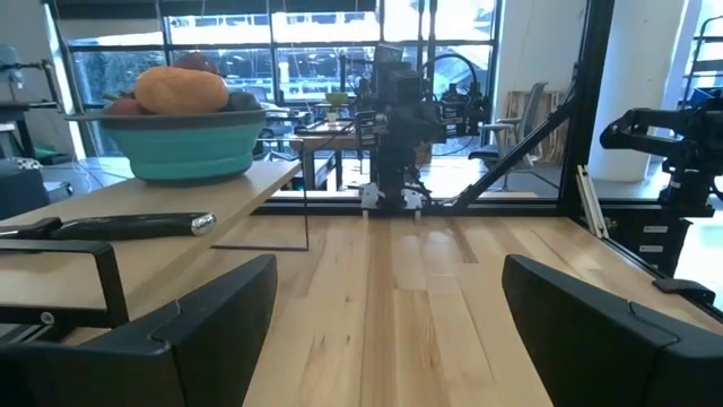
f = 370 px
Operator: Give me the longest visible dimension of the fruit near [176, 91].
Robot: 9.0 cm.
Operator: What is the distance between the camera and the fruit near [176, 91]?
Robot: 36.3 cm.
